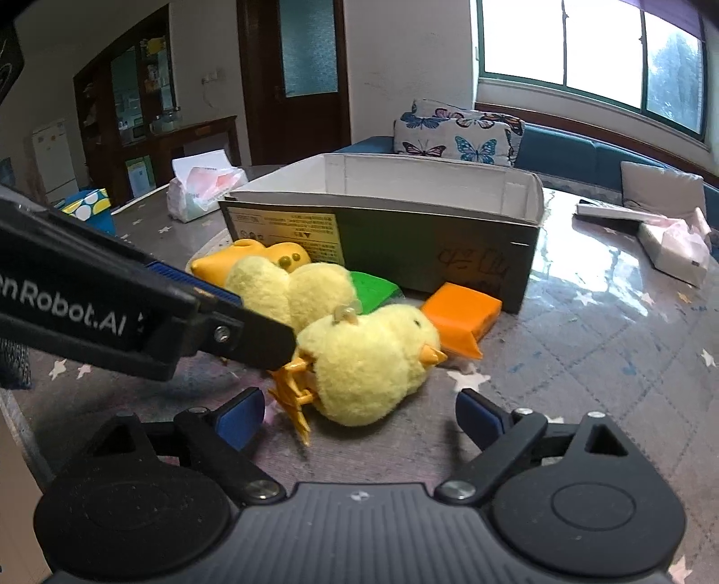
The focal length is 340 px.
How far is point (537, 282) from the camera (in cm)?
26.9
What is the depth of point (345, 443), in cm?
16.0
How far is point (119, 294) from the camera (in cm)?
4.5
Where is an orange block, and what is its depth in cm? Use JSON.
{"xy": [463, 315], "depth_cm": 20.0}
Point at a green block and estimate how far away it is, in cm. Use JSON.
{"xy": [375, 290], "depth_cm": 23.4}
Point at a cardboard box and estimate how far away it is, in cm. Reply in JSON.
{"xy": [413, 222], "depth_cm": 22.2}
